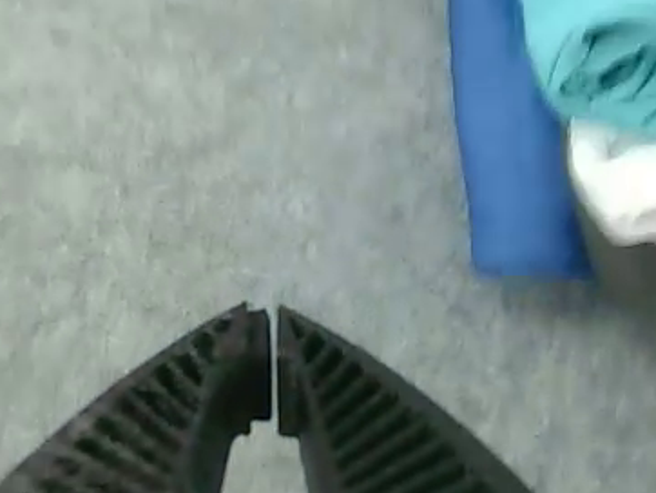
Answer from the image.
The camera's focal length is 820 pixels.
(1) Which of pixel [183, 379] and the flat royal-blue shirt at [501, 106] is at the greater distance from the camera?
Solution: flat royal-blue shirt at [501, 106]
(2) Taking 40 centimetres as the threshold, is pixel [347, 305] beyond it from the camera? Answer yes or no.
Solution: No.
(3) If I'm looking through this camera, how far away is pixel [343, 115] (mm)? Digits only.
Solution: 275
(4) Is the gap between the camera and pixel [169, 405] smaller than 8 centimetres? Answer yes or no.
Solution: No.
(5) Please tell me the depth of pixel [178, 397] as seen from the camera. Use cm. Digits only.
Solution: 11.2
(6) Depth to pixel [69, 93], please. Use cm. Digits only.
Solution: 27.9
